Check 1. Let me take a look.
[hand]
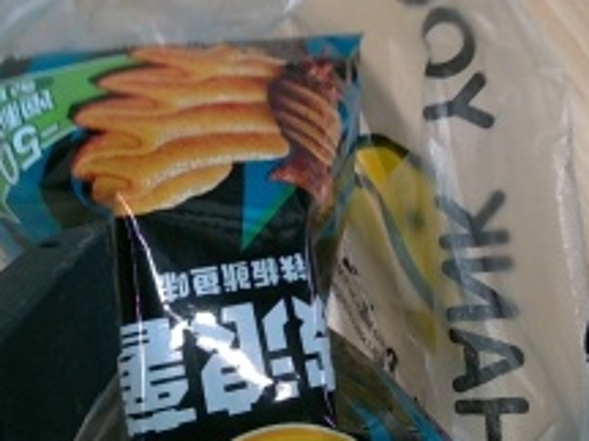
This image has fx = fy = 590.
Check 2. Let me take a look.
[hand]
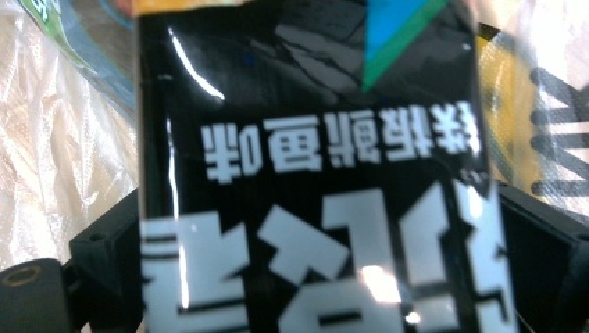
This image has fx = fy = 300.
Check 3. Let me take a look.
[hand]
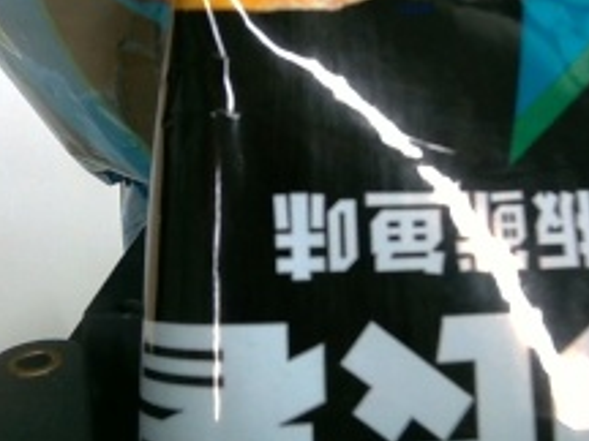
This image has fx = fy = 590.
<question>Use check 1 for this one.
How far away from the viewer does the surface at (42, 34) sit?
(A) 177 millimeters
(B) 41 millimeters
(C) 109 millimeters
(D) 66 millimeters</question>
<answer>(A)</answer>
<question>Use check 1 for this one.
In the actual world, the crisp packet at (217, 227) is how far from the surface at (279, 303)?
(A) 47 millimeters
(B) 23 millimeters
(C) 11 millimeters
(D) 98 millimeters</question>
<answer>(B)</answer>
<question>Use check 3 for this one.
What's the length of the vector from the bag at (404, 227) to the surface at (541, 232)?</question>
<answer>14 millimeters</answer>
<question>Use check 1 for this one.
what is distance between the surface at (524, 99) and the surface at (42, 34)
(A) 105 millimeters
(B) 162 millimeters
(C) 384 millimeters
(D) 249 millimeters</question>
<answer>(B)</answer>
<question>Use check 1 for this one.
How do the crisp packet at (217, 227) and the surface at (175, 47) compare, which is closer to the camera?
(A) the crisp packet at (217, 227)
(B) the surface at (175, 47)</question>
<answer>(A)</answer>
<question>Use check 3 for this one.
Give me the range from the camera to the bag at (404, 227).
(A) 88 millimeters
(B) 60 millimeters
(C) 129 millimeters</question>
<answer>(B)</answer>
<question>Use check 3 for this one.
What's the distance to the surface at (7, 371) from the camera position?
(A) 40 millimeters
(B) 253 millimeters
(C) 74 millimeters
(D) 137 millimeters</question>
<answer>(C)</answer>
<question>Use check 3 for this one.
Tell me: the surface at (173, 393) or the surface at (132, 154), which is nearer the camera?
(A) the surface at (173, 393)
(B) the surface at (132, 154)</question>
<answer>(A)</answer>
